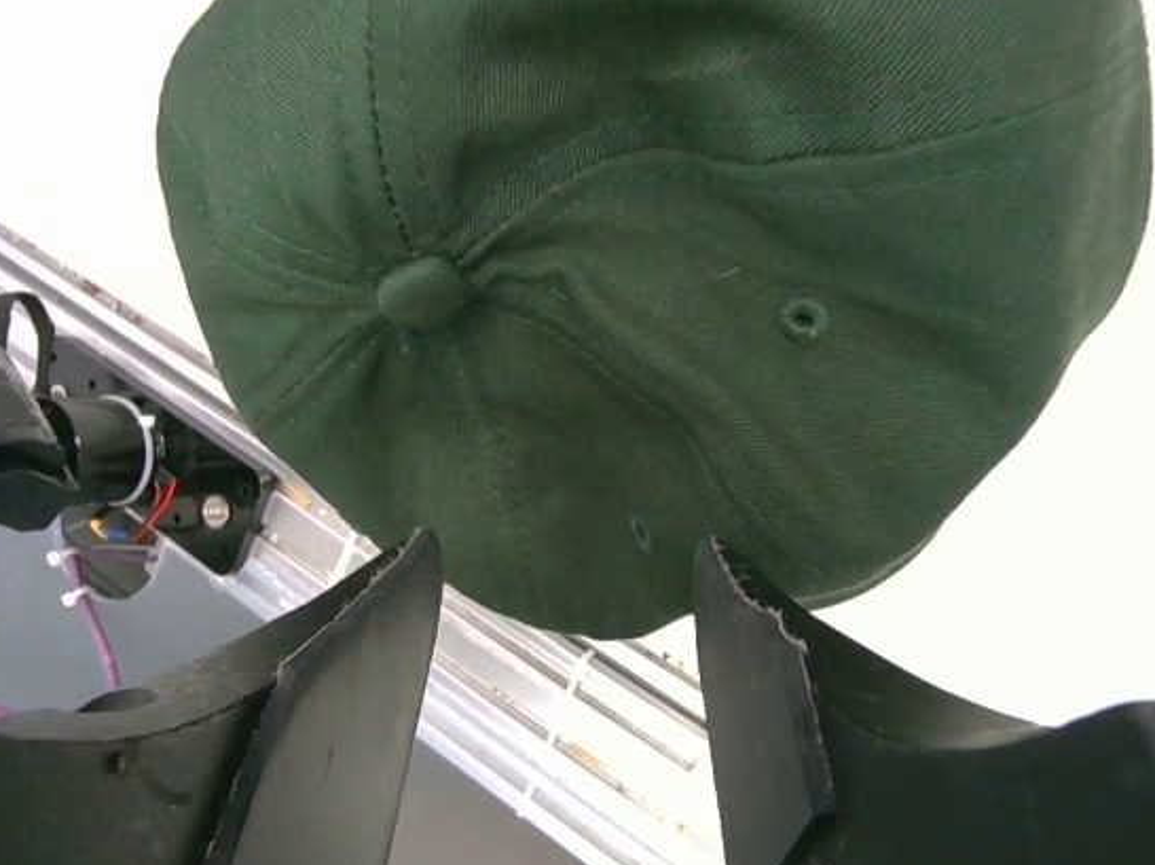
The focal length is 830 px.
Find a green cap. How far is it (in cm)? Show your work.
Position in the image: (595, 256)
Edge pixels: (191, 291), (1120, 291)
Size in pixels = 1120 − 191 = 929 px
Physical size ≈ 15.7 cm
Depth = focal length × physical size / size in pixels = 830 × 15.7 / 929 = 14.0 cm
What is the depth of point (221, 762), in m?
0.07
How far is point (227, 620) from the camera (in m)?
0.49
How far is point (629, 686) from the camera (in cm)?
39.4
